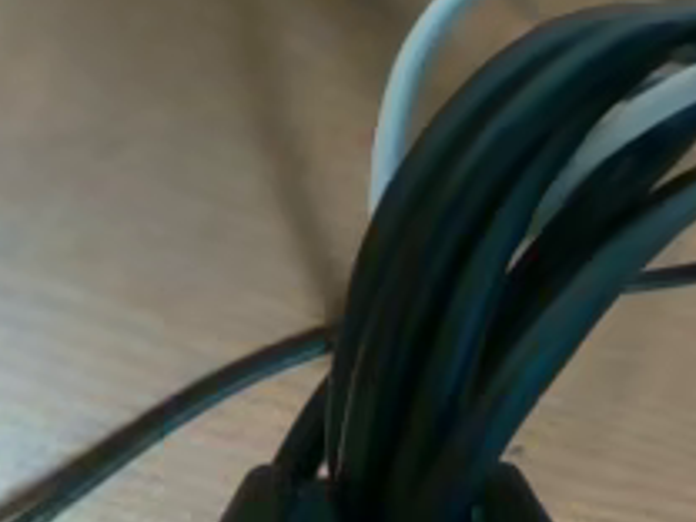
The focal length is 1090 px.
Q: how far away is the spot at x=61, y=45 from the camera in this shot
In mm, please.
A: 212 millimeters
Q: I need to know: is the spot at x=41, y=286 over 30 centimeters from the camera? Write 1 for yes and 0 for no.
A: 0
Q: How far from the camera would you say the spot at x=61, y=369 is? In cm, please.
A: 22.3 centimeters
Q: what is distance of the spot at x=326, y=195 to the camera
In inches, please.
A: 9.4 inches
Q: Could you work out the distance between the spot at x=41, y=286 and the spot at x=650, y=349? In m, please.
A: 0.152 meters
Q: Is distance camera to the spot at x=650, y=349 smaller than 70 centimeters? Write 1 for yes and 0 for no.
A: 1
